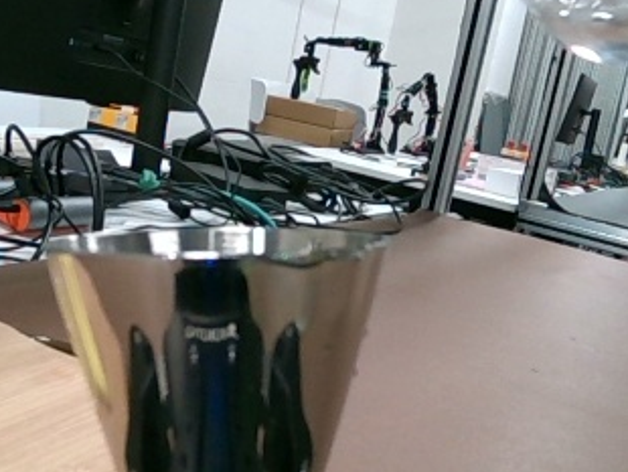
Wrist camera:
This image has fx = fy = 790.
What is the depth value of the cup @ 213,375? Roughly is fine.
Approximately 4 inches.
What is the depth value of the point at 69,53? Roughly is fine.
Approximately 38 inches.
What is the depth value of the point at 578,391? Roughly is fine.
Approximately 23 inches.
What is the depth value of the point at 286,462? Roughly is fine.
Approximately 4 inches.
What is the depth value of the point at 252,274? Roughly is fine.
Approximately 4 inches.
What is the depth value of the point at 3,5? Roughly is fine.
Approximately 33 inches.
